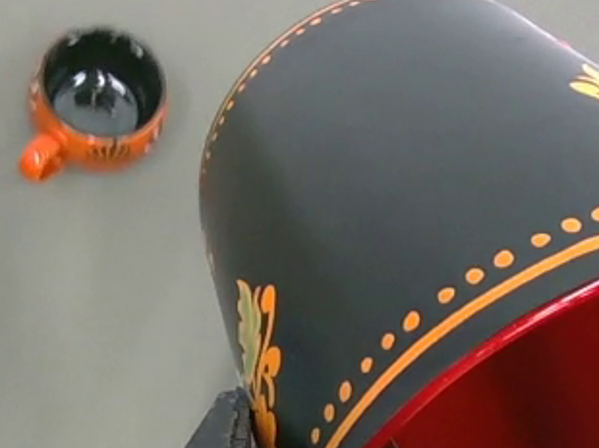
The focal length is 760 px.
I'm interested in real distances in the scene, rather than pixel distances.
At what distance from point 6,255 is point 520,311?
0.422m

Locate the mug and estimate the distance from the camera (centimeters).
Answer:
[478, 176], 10.7 centimeters

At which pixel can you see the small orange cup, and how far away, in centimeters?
[95, 101], 49.1 centimeters

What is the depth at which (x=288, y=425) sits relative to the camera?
0.106 meters

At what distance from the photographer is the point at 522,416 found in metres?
0.171

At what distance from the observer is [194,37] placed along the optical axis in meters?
0.546

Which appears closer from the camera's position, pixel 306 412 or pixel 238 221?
pixel 306 412

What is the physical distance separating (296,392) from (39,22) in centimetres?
46.3

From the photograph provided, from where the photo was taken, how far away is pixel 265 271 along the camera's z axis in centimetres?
12.4

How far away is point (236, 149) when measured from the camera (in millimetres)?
149

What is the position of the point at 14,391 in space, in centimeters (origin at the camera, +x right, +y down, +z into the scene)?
(-16.9, 9.9, 43.6)

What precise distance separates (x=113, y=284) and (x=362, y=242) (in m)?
0.390

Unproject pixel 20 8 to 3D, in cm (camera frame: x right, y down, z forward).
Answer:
(-18.2, -13.9, 50.6)

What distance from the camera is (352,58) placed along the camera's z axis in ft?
0.471

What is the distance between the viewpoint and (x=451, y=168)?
0.110m

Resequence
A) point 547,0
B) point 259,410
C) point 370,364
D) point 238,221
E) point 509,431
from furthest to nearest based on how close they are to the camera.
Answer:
point 547,0
point 509,431
point 238,221
point 259,410
point 370,364

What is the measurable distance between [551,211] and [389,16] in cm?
7.0

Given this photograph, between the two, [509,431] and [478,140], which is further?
[509,431]

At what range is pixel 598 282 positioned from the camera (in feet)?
0.285
